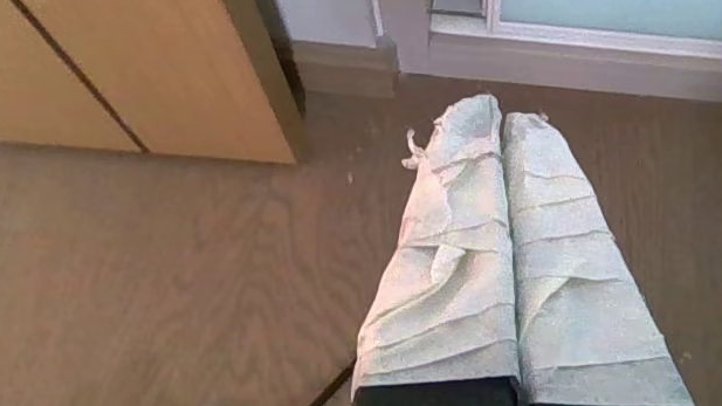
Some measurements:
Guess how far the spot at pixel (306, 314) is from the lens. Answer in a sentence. Looking through the camera, the spot at pixel (306, 314) is about 0.711 metres away.
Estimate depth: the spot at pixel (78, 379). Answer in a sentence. The depth at the spot at pixel (78, 379) is 0.708 metres.
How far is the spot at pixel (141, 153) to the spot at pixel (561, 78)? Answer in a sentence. A straight line from the spot at pixel (141, 153) to the spot at pixel (561, 78) would be 0.436 metres long.
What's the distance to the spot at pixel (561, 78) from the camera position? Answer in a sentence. Measured from the camera, the spot at pixel (561, 78) is 0.748 metres away.
